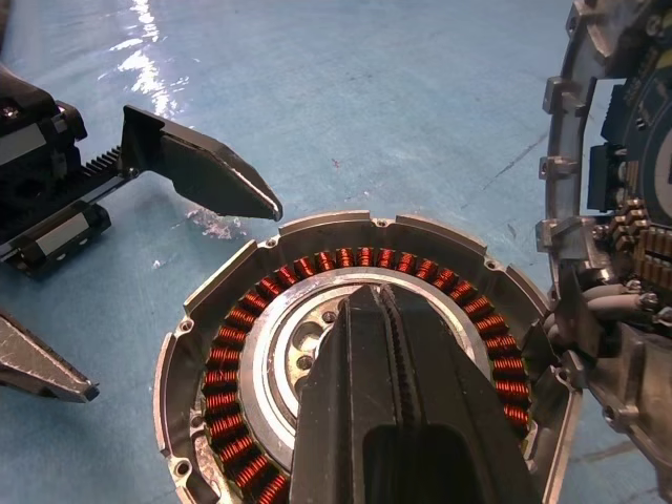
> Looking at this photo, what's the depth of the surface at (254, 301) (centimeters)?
11.2 cm.
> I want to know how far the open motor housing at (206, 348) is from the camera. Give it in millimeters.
107 mm.
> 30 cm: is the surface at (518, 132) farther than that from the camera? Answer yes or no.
No.
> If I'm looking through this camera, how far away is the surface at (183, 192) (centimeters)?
16.9 cm.
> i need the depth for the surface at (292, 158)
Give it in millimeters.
202 mm.
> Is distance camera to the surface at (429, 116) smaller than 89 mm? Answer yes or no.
No.
